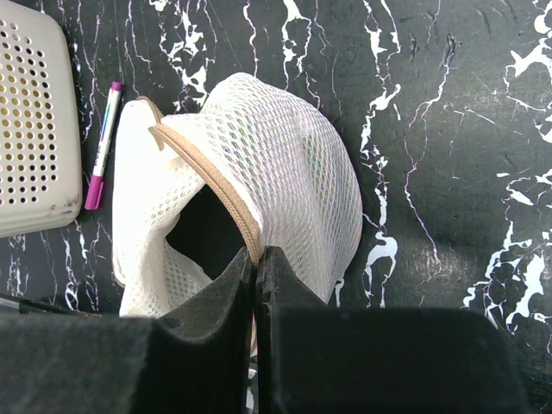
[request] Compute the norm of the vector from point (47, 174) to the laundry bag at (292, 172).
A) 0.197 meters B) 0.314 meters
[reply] B
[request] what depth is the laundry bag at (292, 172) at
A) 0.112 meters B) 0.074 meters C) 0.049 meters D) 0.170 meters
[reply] D
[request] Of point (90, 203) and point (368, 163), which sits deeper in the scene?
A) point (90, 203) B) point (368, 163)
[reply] A
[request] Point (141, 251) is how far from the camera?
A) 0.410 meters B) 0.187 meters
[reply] B
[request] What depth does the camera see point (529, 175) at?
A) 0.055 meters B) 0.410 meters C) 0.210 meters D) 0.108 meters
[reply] C
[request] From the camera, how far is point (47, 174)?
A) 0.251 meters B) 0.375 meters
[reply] B
